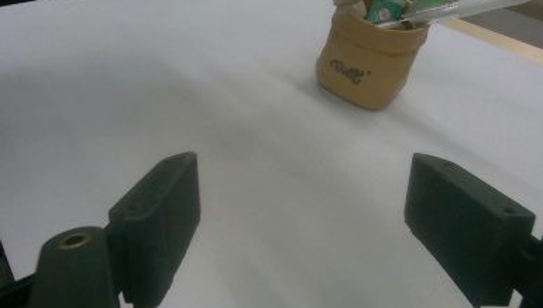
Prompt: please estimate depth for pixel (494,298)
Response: roughly 68 millimeters

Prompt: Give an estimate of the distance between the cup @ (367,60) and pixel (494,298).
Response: roughly 209 millimeters

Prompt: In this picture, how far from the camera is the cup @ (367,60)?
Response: roughly 245 millimeters

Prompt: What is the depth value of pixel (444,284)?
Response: roughly 177 millimeters

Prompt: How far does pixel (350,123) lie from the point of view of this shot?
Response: roughly 267 millimeters

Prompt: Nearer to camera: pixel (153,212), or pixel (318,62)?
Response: pixel (153,212)

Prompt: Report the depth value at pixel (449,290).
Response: roughly 175 millimeters

